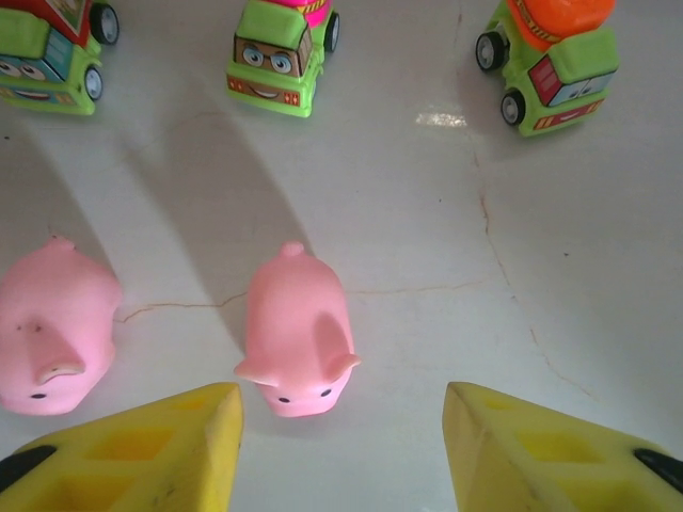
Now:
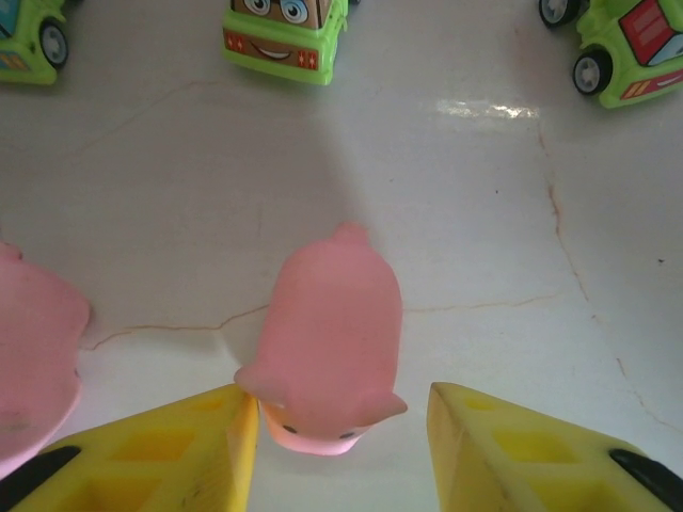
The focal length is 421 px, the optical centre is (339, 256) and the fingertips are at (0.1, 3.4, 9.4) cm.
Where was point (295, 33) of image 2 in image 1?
[281, 80]
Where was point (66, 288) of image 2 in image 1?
[106, 274]
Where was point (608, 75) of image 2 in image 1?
[523, 111]
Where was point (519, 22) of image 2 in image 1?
[459, 66]
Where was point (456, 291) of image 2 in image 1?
[406, 277]
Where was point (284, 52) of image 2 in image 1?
[273, 93]
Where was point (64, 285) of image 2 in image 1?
[104, 271]
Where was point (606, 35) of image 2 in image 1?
[520, 81]
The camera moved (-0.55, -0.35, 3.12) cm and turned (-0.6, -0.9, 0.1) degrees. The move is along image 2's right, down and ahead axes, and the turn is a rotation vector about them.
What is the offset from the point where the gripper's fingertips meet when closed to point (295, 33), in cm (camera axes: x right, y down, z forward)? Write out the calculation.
In image 1: (281, 80)
Lens distortion: small
Without the rotation = (281, 80) rotated by (0.6, 0.9, -0.1) degrees = (287, 75)
Parallax in y = 75 - 33 = 42 px
Pixels from centre = 75 - 256 = -181 px
Depth = (focal length * move down - pixels from centre * move ahead) / parallax = (421 * (-0.35) - (-181) * 3.12) / 42 = (-147.35 - (-564.72)) / 42 = 417.37 / 42 = 9.9 cm
Right of the camera = (x - centre x) * depth / focal length = (295 - 339) * 9.9 / 421 = -1.0 cm
Down from the camera = (y - centre y) * depth / focal length = (33 - 256) * 9.9 / 421 = -5.2 cm
From the fingertips = (right, down, depth) - fingertips = (-1.0, -5.2, 9.9) - (0.1, 3.4, 9.4) = (-1.1, -8.6, 0.5) cm
Is that point where the fingertips would close? no
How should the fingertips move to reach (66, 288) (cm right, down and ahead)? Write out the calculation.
In image 1: (106, 274)
Lens distortion: small
Without the rotation = (106, 274) rotated by (0.6, 0.9, -0.1) degrees = (115, 270)
Parallax in x = 115 - 66 = 49 px
Pixels from centre = 115 - 339 = -224 px
Depth = (focal length * move right - pixels from centre * move ahead) / parallax = (421 * (-0.55) - (-224) * 3.12) / 49 = (-231.55 - (-698.88)) / 49 = 467.33 / 49 = 9.5 cm
Right of the camera = (x - centre x) * depth / focal length = (66 - 339) * 9.5 / 421 = -6.2 cm
Down from the camera = (y - centre y) * depth / focal length = (288 - 256) * 9.5 / 421 = 0.7 cm
From the fingertips = (right, down, depth) - fingertips = (-6.2, 0.7, 9.5) - (0.1, 3.4, 9.4) = (-6.3, -2.7, 0.1) cm
Is that point where the fingertips would close? no
